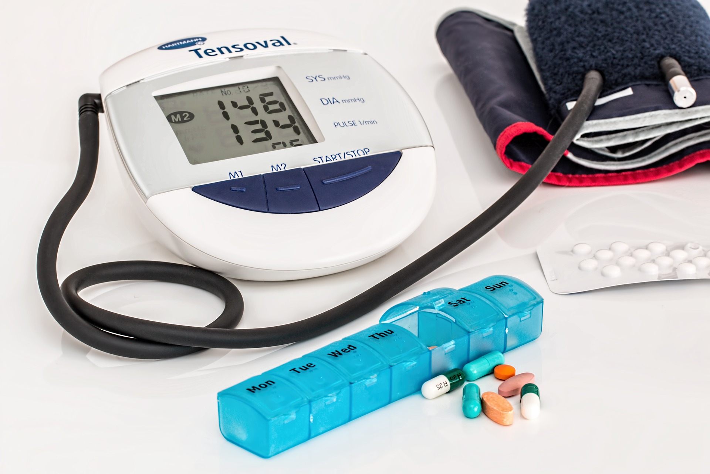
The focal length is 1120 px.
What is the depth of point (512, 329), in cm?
39.8
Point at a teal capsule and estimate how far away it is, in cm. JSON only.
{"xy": [483, 365], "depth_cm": 38.4}
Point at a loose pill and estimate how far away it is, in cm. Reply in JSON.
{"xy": [443, 384], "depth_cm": 37.5}
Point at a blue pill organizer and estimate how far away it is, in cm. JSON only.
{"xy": [379, 363], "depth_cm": 36.8}
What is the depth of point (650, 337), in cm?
40.8
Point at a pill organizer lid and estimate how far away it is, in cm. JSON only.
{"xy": [267, 395], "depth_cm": 35.0}
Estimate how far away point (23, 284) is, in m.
0.452
